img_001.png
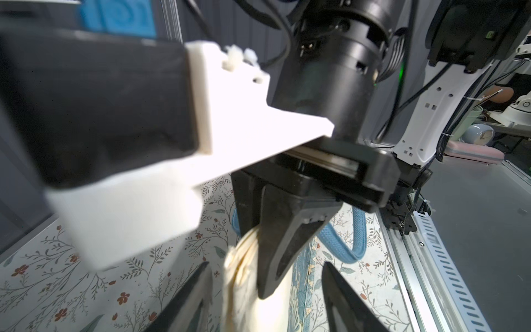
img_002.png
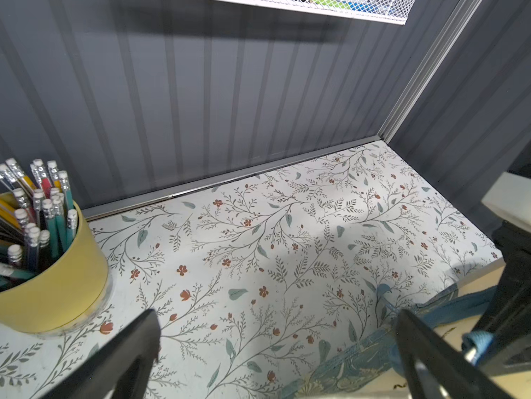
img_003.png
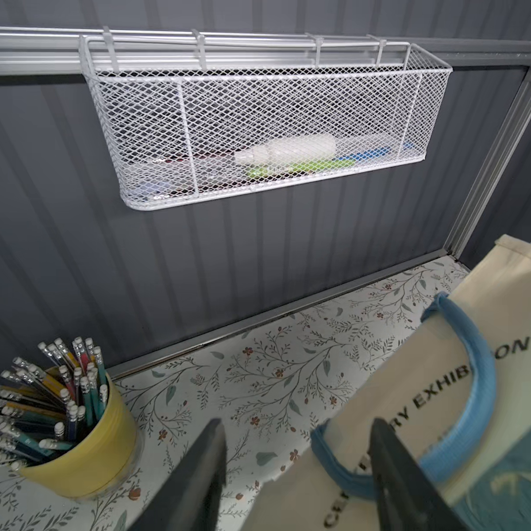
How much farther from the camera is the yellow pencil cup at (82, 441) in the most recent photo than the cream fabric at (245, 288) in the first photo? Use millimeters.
220 mm

